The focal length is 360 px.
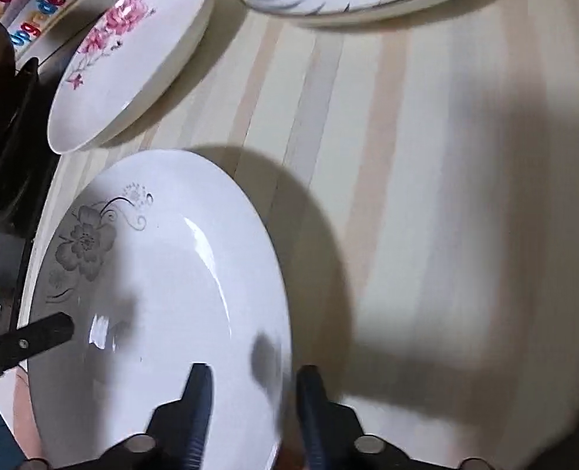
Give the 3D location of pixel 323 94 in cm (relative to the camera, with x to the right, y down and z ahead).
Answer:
(1.7, -6.8, 16.4)

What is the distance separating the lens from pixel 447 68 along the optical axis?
13.8 cm

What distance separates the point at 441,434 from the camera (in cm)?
10.3

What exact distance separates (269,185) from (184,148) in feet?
0.225

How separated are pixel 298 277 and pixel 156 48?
23.0 centimetres

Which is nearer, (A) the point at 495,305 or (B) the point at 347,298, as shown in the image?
(A) the point at 495,305

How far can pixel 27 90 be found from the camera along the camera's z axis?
29.0 cm

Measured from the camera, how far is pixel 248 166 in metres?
0.171

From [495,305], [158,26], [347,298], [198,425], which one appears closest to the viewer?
[198,425]

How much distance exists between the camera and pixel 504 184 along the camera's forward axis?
11.6 centimetres

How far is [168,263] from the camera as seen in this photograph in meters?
0.166

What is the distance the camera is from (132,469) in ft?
0.193

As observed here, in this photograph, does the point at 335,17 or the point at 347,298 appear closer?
the point at 347,298

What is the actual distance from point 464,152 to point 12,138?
39.1cm

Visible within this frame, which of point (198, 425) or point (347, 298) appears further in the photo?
point (347, 298)

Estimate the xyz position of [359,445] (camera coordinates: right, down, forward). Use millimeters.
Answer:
(17, 48, 72)

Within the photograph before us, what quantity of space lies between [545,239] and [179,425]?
130 mm

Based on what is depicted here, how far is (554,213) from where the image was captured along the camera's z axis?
4.10 inches

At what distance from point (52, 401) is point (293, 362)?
0.146 metres

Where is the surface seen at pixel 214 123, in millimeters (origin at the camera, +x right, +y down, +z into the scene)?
(-41, -63, 192)

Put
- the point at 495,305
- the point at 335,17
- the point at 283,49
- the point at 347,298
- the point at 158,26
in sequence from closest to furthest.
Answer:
1. the point at 495,305
2. the point at 347,298
3. the point at 335,17
4. the point at 283,49
5. the point at 158,26

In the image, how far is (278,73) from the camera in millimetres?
182

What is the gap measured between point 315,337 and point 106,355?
0.120 meters
